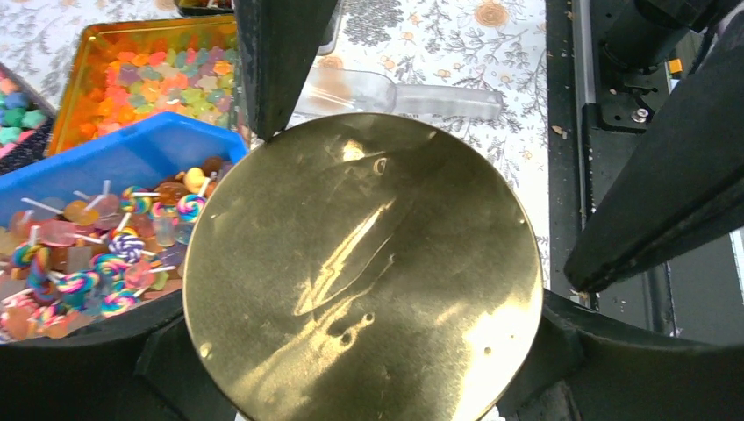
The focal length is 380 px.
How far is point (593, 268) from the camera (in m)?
0.09
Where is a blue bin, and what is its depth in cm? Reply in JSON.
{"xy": [163, 145], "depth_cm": 29.6}
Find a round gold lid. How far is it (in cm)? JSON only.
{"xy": [362, 287], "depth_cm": 8.2}
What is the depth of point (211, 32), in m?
0.41
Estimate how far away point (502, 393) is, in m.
0.07
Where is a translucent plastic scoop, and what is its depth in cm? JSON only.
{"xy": [339, 91], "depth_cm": 41.7}
